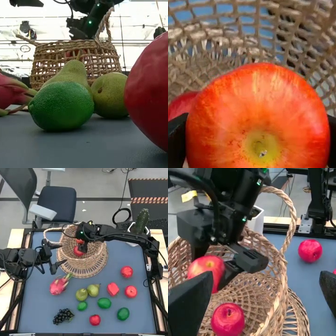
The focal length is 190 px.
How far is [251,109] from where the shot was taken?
77mm

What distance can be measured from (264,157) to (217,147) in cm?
2.0

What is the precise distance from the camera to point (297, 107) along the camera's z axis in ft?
0.262

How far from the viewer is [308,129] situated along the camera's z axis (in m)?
0.079

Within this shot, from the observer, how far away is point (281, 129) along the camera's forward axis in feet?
0.255

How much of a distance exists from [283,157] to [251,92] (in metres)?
0.030

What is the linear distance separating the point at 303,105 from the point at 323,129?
14 millimetres

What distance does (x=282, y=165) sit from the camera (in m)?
0.077

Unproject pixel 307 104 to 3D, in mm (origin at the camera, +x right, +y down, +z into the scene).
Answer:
(23, 9, 82)

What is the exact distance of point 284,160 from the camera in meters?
0.077

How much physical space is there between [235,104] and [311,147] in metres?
0.036

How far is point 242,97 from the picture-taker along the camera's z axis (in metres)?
0.077

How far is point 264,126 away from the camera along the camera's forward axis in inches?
3.05

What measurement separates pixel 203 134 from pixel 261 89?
0.100 ft

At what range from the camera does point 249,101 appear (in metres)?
0.077

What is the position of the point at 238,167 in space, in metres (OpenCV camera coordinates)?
(-0.006, 0.033, 0.074)

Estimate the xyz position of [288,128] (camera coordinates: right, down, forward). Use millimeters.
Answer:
(15, 18, 78)
